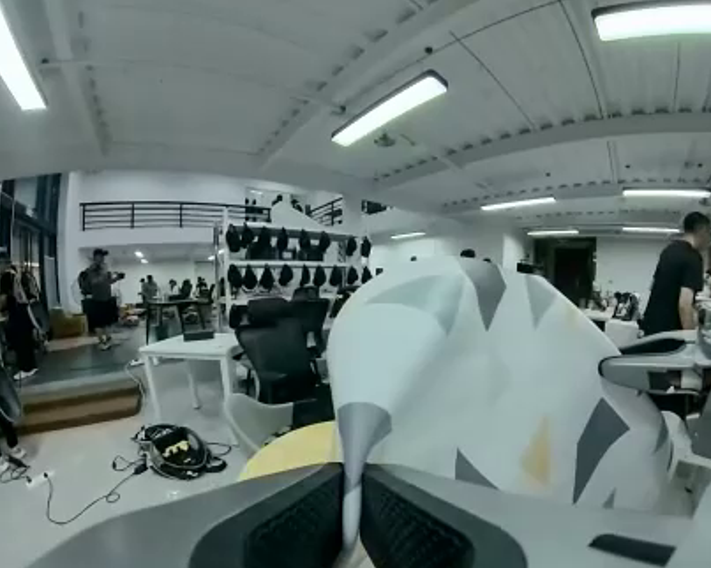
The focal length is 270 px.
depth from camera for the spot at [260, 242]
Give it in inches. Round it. Its depth is about 114 in.
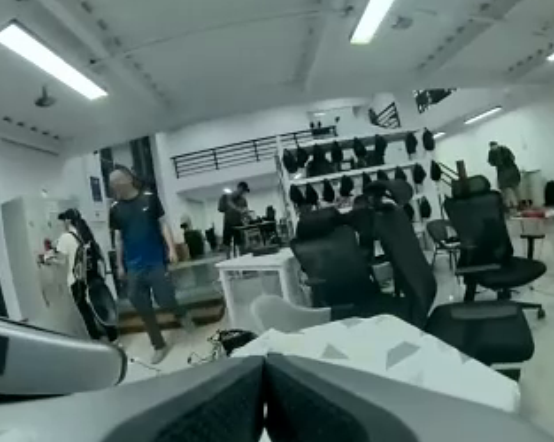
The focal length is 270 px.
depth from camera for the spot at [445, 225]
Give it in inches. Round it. Its depth is about 121 in.
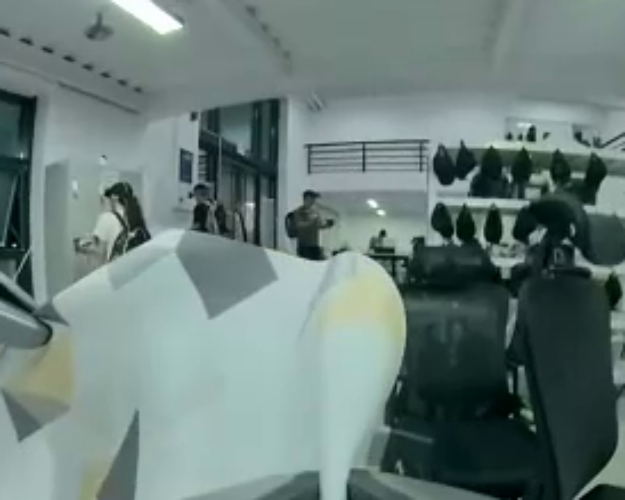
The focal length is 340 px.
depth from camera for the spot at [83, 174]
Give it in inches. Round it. Its depth is about 109 in.
